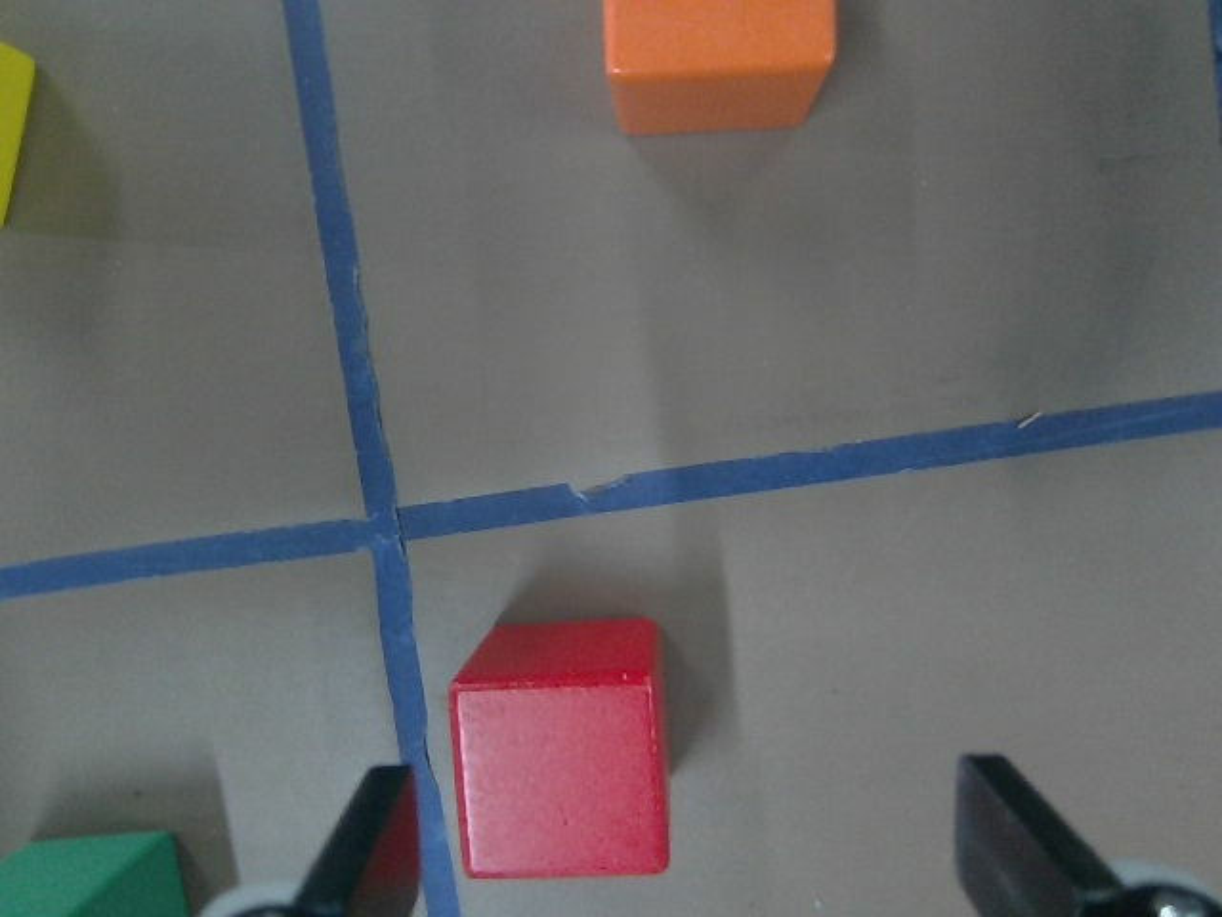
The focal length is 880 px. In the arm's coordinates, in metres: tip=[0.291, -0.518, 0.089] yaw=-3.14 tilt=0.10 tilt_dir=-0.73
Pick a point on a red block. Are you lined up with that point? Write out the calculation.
Red block: at (558, 717)
Where the gripper would land: (683, 655)
Offset right in the image ≈ -0.029 m
Offset up in the image ≈ -0.003 m
Image right, in the arm's axes = (cos(yaw), sin(yaw)) = (cos(-3.14), sin(-3.14)) = (-1.000, -0.002)
Image up, in the arm's axes = (-sin(yaw), cos(yaw)) = (0.002, -1.000)
Move = offset right × image right + offset up × image up = -0.029 × (-1.000, -0.002) + (-0.003) × (0.002, -1.000) = (0.029, 0.003) m
Target = tip + move = (0.291, -0.518) + (0.029, 0.003) = (0.320, -0.515) m
Distance to move = √(0.029² + 0.003²) = 0.029 m
Lined up (within 0.02 m)? 0.029 ≥ 0.02, so no
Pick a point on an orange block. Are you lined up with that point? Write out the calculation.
Orange block: at (694, 65)
Where the gripper would land: (683, 655)
Offset right in the image ≈ 0.004 m
Offset up in the image ≈ 0.143 m
Image right, in the arm's axes = (cos(yaw), sin(yaw)) = (cos(-3.14), sin(-3.14)) = (-1.000, -0.002)
Image up, in the arm's axes = (-sin(yaw), cos(yaw)) = (0.002, -1.000)
Move = offset right × image right + offset up × image up = 0.004 × (-1.000, -0.002) + 0.143 × (0.002, -1.000) = (-0.004, -0.143) m
Target = tip + move = (0.291, -0.518) + (-0.004, -0.143) = (0.287, -0.661) m
Distance to move = √((-0.004)² + (-0.143)²) = 0.143 m
Lined up (within 0.02 m)? 0.143 ≥ 0.02, so no
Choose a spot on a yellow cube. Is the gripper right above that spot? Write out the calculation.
Yellow cube: at (14, 65)
Where the gripper would land: (683, 655)
Offset right in the image ≈ -0.178 m
Offset up in the image ≈ 0.165 m
Image right, in the arm's axes = (cos(yaw), sin(yaw)) = (cos(-3.14), sin(-3.14)) = (-1.000, -0.002)
Image up, in the arm's axes = (-sin(yaw), cos(yaw)) = (0.002, -1.000)
Move = offset right × image right + offset up × image up = -0.178 × (-1.000, -0.002) + 0.165 × (0.002, -1.000) = (0.178, -0.165) m
Target = tip + move = (0.291, -0.518) + (0.178, -0.165) = (0.469, -0.683) m
Distance to move = √(0.178² + (-0.165)²) = 0.243 m
Lined up (within 0.02 m)? 0.243 ≥ 0.02, so no
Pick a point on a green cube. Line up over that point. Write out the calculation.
Green cube: at (117, 874)
Where the gripper would land: (683, 655)
Offset right in the image ≈ -0.155 m
Offset up in the image ≈ -0.056 m
Image right, in the arm's axes = (cos(yaw), sin(yaw)) = (cos(-3.14), sin(-3.14)) = (-1.000, -0.002)
Image up, in the arm's axes = (-sin(yaw), cos(yaw)) = (0.002, -1.000)
Move = offset right × image right + offset up × image up = -0.155 × (-1.000, -0.002) + (-0.056) × (0.002, -1.000) = (0.155, 0.056) m
Target = tip + move = (0.291, -0.518) + (0.155, 0.056) = (0.446, -0.462) m
Distance to move = √(0.155² + 0.056²) = 0.165 m
Lined up before the move (within 0.02 m)? 0.165 ≥ 0.02, so no
